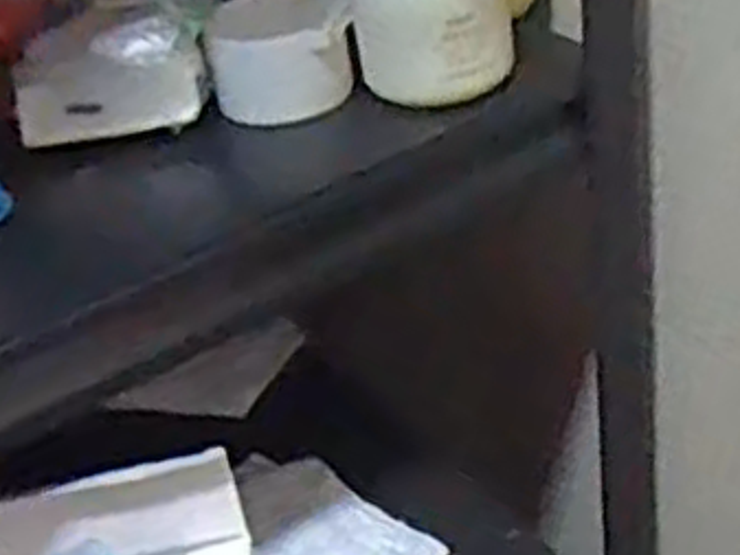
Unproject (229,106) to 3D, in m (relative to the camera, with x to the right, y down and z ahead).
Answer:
(-0.069, -0.084, 0.678)

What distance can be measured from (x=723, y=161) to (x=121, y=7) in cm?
31.8

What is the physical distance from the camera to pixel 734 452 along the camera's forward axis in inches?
31.09

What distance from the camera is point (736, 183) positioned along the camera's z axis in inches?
28.25

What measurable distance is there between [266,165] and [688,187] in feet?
0.77

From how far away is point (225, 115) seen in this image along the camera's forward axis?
68.2 centimetres

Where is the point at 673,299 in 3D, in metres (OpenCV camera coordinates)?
(0.178, 0.013, 0.787)

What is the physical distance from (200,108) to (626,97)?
21.5 cm

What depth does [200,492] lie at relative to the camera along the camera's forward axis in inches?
24.88

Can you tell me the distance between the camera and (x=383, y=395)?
80.2cm

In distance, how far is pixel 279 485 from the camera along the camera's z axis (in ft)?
2.62

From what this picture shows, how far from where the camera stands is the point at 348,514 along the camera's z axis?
777 mm

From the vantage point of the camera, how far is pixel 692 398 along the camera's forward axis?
804mm

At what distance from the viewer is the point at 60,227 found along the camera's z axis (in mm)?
663

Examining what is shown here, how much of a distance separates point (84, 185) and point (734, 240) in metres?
0.34

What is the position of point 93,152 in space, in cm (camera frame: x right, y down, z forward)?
(-13.2, -6.0, 66.6)

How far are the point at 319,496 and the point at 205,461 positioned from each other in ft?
0.60

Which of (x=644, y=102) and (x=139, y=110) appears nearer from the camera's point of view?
(x=139, y=110)

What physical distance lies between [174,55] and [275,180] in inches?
3.18
